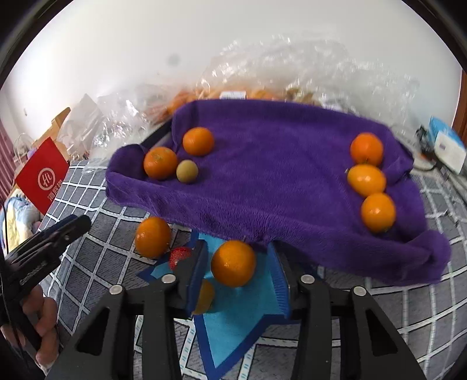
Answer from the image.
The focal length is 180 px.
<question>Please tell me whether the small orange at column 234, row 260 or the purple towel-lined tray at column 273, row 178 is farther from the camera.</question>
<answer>the purple towel-lined tray</answer>
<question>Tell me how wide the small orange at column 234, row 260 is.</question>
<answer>2.9 centimetres</answer>
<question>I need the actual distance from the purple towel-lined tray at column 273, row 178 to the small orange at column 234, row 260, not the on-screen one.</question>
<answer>9.8 centimetres</answer>
